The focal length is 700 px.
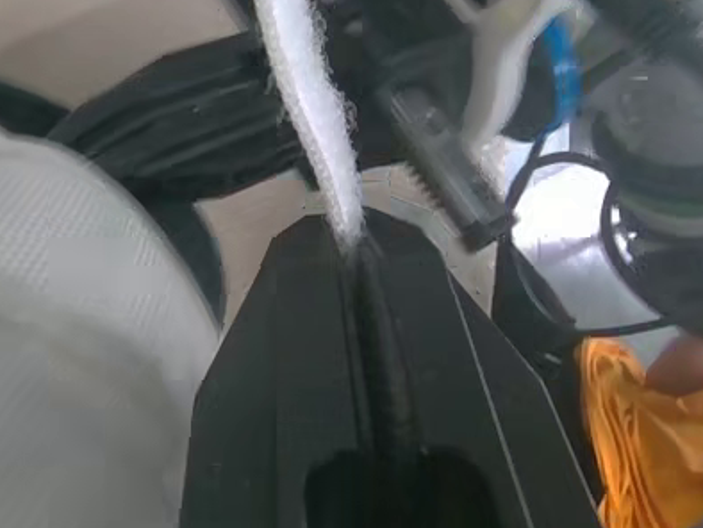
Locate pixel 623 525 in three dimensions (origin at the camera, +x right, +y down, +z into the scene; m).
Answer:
(0.293, 0.282, 0.818)

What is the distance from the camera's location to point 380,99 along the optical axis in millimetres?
153

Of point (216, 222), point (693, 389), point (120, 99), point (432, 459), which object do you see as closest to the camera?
point (432, 459)

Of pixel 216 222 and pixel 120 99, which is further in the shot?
pixel 216 222

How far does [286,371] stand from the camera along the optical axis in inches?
2.50

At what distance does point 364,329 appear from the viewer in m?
0.07

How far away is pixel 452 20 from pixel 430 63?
0.036ft

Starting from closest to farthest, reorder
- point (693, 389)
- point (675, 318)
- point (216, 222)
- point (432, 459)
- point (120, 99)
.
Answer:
point (432, 459), point (120, 99), point (216, 222), point (675, 318), point (693, 389)

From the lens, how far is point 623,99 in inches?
9.28

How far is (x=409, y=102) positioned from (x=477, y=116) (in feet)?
0.08

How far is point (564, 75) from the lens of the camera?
177 mm

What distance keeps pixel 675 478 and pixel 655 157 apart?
2.325ft

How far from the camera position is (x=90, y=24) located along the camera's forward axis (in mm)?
195

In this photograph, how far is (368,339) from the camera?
0.07 m

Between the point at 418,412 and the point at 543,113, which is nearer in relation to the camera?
the point at 418,412

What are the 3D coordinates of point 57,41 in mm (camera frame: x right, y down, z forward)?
(-80, -61, 181)

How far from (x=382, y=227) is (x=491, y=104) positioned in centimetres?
9.6

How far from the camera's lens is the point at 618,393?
88.4cm

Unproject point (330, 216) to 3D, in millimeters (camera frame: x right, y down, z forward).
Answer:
(-3, -6, 85)

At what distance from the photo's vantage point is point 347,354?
2.58 inches

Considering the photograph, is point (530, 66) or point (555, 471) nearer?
point (555, 471)

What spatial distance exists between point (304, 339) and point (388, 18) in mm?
106
